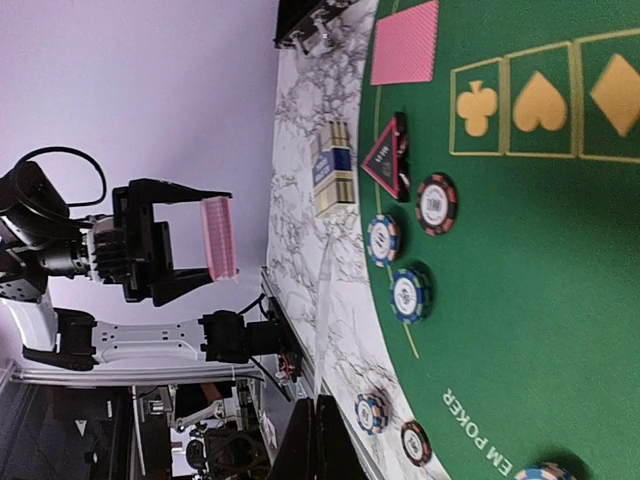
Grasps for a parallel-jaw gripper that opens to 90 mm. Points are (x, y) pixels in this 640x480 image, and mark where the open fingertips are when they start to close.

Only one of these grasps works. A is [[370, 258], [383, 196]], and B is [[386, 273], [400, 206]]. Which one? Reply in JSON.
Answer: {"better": "B", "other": "slips"}

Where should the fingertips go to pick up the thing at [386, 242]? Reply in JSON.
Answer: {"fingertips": [[391, 203], [393, 278]]}

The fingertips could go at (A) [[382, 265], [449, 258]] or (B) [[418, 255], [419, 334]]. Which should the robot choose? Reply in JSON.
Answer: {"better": "B", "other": "slips"}

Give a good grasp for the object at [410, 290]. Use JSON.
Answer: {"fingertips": [[387, 289], [449, 290]]}

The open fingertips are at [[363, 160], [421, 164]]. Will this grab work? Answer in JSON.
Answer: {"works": true}

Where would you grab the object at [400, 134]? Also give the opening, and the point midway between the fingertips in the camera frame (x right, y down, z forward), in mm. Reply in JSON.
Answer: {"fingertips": [[375, 189], [408, 99]], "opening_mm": 84, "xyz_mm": [63, -72, 263]}

